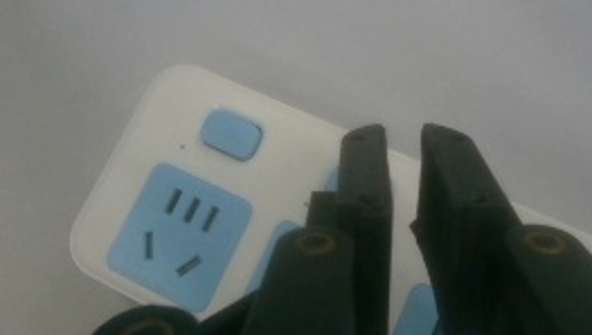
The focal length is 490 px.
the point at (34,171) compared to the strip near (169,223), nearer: the strip near (169,223)
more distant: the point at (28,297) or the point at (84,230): the point at (28,297)
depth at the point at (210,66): 7.4 inches
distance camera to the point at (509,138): 6.5 inches
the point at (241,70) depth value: 7.3 inches
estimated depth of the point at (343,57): 7.1 inches
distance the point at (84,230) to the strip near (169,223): 1.0 inches
